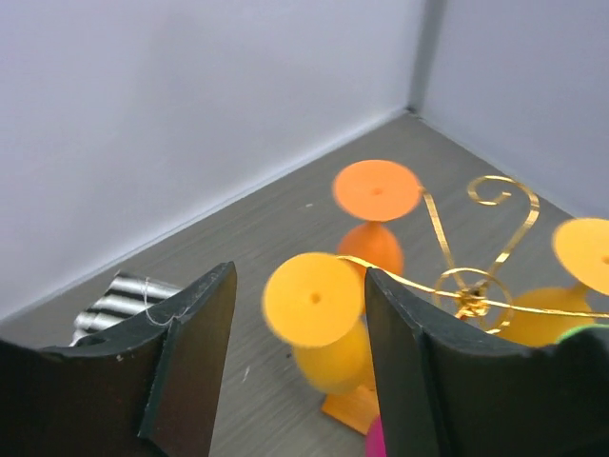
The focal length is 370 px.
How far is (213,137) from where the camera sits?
0.695 metres

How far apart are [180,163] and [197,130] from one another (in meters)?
0.069

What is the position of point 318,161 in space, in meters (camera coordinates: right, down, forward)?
(0.031, -0.158, 0.861)

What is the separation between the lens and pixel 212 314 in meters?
0.111

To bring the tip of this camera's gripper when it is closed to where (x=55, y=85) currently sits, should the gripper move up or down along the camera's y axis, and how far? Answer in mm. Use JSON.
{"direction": "up", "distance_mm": 211}

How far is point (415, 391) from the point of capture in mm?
82

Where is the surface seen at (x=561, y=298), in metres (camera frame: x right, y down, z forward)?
(0.221, 0.059, 0.317)

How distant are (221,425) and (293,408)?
10.5 cm

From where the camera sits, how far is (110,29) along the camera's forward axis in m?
0.493

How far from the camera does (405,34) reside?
0.831m

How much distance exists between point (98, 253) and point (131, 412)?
73.2cm

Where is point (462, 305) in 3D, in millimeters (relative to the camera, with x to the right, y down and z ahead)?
(120, 57, 282)

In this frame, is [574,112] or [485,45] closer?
[574,112]

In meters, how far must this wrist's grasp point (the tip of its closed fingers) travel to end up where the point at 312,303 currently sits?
0.131

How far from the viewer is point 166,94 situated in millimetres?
592

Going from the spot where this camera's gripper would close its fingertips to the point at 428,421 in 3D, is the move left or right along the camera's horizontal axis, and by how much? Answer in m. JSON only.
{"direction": "right", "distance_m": 0.027}

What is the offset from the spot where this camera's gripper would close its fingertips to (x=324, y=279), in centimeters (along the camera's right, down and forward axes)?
(1.7, 2.1, 13.4)

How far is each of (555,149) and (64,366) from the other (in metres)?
0.903

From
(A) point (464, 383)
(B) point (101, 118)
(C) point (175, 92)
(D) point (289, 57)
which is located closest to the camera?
(A) point (464, 383)

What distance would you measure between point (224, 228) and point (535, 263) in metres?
0.585

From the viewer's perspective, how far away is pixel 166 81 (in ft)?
1.902

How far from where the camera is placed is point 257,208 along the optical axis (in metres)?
0.780

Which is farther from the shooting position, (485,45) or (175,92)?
(485,45)

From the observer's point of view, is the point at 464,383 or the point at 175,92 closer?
the point at 464,383

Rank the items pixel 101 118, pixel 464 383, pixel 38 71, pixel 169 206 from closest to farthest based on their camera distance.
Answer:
pixel 464 383 → pixel 38 71 → pixel 101 118 → pixel 169 206

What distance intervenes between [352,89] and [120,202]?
0.541m

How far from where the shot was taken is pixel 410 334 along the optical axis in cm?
8.5
